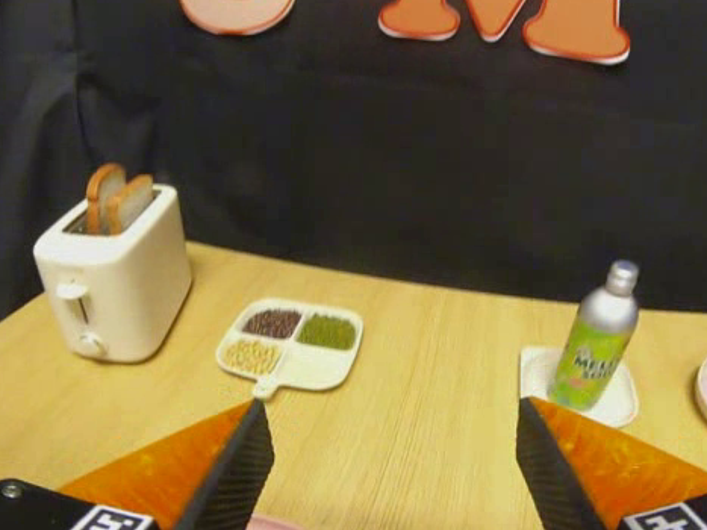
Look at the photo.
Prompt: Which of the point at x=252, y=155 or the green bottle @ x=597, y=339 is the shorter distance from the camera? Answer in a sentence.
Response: Of the point at x=252, y=155 and the green bottle @ x=597, y=339, the one in front from the camera's view is the green bottle @ x=597, y=339.

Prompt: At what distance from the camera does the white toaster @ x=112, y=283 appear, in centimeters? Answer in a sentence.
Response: The white toaster @ x=112, y=283 has a depth from the camera of 49 centimeters.

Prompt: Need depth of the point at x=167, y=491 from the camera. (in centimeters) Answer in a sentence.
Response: The camera sees the point at x=167, y=491 at a depth of 10 centimeters.

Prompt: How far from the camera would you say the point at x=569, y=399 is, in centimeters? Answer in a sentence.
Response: The estimated depth of the point at x=569, y=399 from the camera is 48 centimeters.

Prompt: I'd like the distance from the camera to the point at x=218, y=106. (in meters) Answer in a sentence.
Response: Looking through the camera, the point at x=218, y=106 is about 0.81 meters away.

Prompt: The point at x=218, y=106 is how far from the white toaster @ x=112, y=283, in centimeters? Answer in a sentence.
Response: The distance of the white toaster @ x=112, y=283 from the point at x=218, y=106 is about 47 centimeters.

